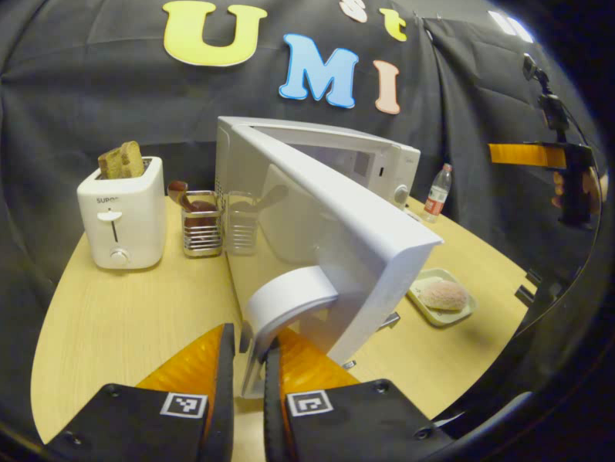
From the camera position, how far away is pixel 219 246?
0.45 metres

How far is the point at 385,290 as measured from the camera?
0.328 ft

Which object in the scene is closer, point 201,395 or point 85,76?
point 201,395

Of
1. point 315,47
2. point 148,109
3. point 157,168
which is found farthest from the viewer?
point 315,47

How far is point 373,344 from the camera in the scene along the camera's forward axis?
33.8cm

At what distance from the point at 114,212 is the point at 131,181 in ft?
0.20

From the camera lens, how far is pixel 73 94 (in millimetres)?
331

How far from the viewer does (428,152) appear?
1.18 m

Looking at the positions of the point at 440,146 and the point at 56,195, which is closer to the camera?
the point at 56,195

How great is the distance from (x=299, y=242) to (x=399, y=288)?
64 mm

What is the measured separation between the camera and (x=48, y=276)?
0.50 meters

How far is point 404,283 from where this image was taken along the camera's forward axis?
0.11m

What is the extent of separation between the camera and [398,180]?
56.0 centimetres

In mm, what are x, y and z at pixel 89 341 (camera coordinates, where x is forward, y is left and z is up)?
(204, 277, -181)

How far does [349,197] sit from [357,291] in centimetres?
5.1

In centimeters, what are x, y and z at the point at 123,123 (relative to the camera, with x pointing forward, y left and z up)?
(47.8, 48.6, 34.4)

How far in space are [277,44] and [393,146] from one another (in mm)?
572

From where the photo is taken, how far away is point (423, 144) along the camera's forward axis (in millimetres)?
1145

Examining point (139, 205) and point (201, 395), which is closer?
point (201, 395)

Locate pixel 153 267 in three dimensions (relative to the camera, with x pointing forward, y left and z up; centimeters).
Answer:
(38.2, 27.7, -8.1)

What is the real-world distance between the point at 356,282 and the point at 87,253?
52.0cm

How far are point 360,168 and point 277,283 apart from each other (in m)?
0.52

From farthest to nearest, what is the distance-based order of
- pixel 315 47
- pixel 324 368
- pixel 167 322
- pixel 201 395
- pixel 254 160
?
1. pixel 315 47
2. pixel 167 322
3. pixel 254 160
4. pixel 324 368
5. pixel 201 395
